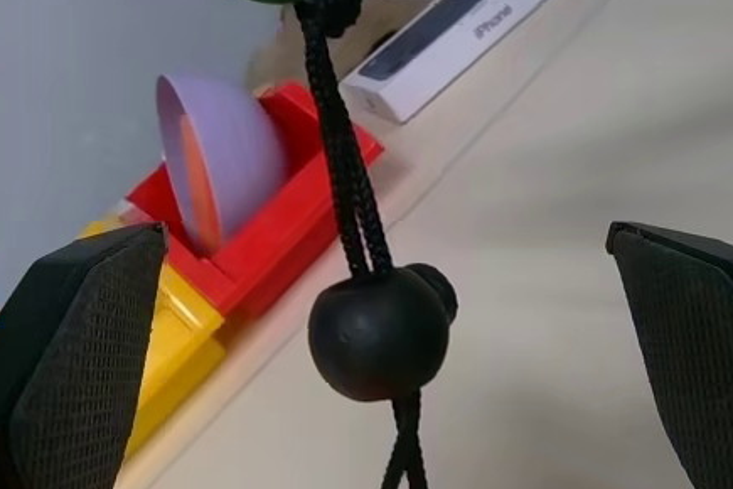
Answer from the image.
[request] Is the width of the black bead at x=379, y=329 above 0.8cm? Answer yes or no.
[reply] Yes
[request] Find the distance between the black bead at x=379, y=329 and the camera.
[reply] I'd say 9.1cm.
